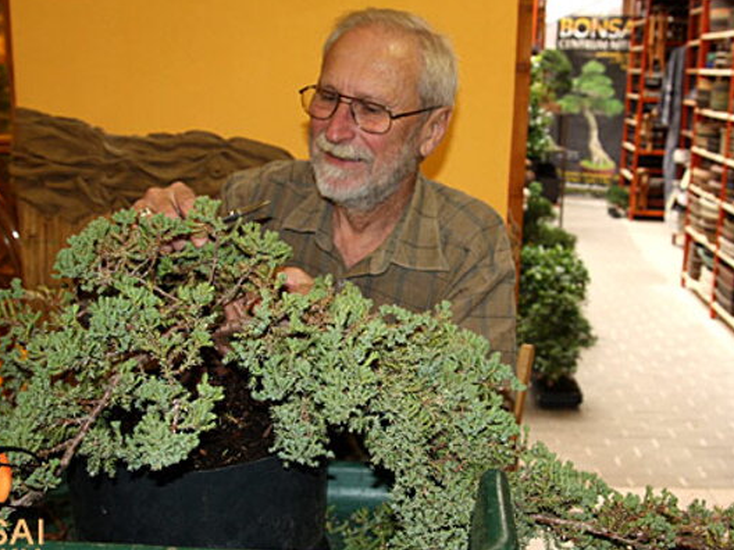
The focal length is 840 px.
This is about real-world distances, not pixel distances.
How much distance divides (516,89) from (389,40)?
1.01 metres

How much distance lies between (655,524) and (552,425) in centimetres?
375

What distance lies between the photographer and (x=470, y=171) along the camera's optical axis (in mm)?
2632

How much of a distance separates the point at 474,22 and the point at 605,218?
312 inches

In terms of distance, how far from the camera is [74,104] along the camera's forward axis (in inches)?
103

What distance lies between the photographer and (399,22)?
1737mm

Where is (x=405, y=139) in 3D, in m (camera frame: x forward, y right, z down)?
(1.78, 0.08, -0.29)

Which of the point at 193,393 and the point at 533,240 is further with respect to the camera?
the point at 533,240

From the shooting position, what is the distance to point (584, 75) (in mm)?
10422

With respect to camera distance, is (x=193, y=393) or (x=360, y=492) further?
(x=360, y=492)

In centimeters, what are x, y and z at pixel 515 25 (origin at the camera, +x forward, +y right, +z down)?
(254, 44, -75)

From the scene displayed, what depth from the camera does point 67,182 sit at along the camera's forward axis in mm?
2581

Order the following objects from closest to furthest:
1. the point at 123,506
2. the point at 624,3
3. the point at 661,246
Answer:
the point at 123,506 < the point at 661,246 < the point at 624,3

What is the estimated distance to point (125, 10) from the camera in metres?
2.57

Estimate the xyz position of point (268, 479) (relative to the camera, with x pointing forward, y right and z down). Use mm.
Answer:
(701, -82, 172)

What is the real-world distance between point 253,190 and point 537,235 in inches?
140

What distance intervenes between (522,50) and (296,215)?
1.06m

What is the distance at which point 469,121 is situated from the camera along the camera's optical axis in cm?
259

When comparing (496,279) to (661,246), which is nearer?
(496,279)

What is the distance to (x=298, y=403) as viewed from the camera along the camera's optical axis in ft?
2.19

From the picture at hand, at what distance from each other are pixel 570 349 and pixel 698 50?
4793 mm

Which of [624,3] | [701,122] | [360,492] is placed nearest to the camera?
[360,492]

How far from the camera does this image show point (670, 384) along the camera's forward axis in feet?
16.2
